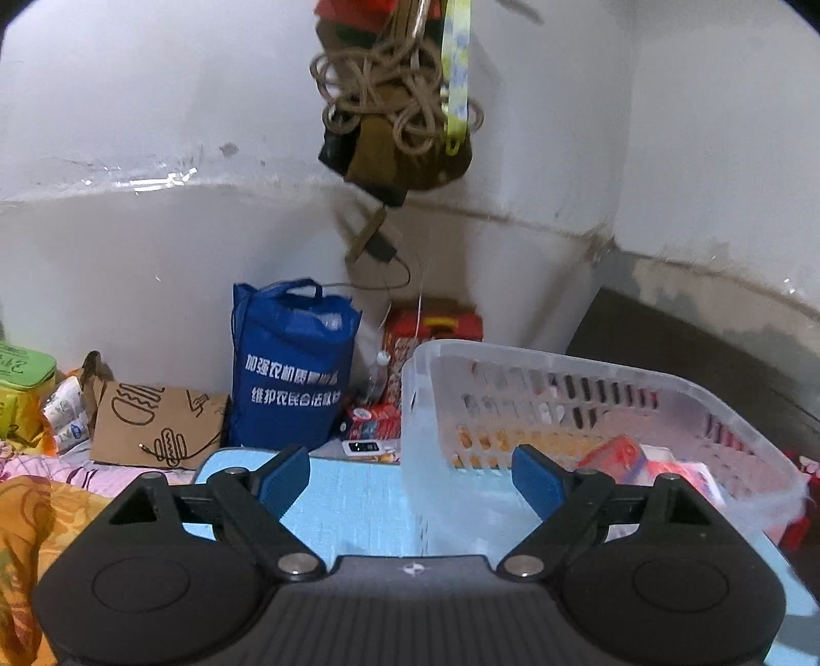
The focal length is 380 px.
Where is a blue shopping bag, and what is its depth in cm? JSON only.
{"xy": [291, 340], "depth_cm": 68.0}
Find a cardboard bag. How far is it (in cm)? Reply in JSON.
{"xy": [146, 426], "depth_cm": 65.1}
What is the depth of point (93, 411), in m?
0.600
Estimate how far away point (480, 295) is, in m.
1.002
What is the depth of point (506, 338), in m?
1.100
